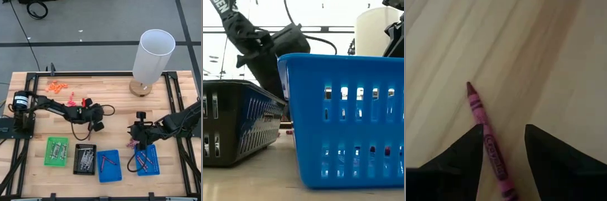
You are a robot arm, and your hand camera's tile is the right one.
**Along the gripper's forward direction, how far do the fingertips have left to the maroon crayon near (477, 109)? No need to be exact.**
0.02 m.

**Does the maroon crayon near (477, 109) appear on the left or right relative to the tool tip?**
Left.

